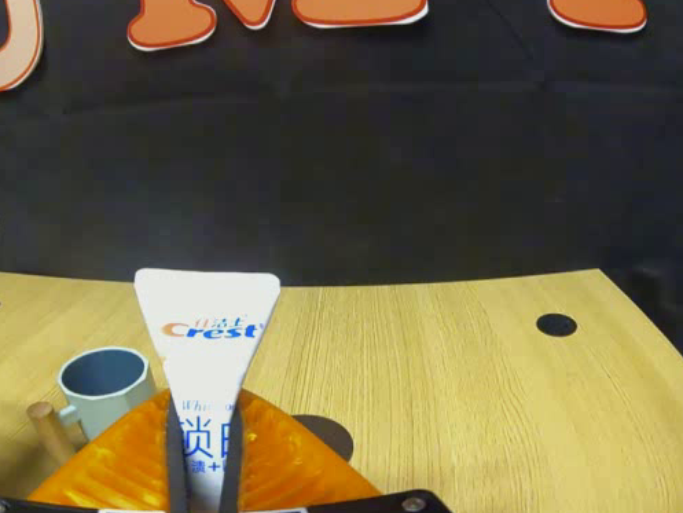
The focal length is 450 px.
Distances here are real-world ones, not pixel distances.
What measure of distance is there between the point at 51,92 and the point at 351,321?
552mm

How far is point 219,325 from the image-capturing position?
5.79 inches

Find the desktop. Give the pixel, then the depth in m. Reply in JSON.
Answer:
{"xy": [481, 410], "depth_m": 0.400}

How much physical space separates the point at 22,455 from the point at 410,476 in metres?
0.355

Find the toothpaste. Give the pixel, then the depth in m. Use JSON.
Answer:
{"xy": [205, 343], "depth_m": 0.141}

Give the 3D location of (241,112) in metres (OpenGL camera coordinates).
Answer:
(-0.114, 0.196, -0.494)

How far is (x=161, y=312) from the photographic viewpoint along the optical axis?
0.145 metres

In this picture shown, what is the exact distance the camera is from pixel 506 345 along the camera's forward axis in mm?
493

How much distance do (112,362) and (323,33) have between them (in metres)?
0.441

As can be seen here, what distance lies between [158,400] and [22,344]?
0.526m

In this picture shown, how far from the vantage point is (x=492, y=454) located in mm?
342

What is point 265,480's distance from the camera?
93 millimetres

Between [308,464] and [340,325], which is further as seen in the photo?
[340,325]

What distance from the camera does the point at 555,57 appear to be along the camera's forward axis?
42.8cm

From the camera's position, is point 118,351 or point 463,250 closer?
point 118,351

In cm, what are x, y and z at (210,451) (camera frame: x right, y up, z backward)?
(-3.2, -6.4, -11.2)

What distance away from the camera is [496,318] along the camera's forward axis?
1.791 feet

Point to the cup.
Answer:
(107, 387)

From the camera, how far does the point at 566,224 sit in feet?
1.839
